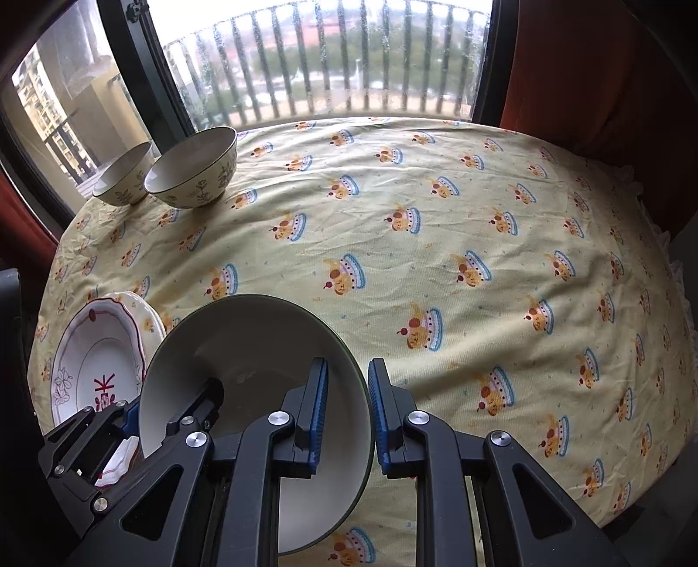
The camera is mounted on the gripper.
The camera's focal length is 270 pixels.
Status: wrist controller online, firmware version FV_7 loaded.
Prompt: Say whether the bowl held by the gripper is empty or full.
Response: empty

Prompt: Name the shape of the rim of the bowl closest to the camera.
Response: round

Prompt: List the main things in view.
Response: bowls, plates, tablecloth, gripper, window, railing, curtains

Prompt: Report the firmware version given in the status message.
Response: FV_7

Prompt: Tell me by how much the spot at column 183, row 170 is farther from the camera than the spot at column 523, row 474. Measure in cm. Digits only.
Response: 23.0

